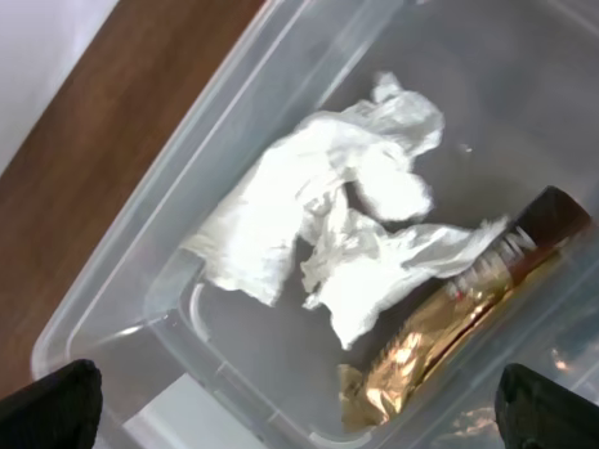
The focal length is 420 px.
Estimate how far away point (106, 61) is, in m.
0.285
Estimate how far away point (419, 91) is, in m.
0.238
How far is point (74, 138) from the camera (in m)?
0.294
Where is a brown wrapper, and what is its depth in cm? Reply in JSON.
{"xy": [375, 393], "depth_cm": 21.8}
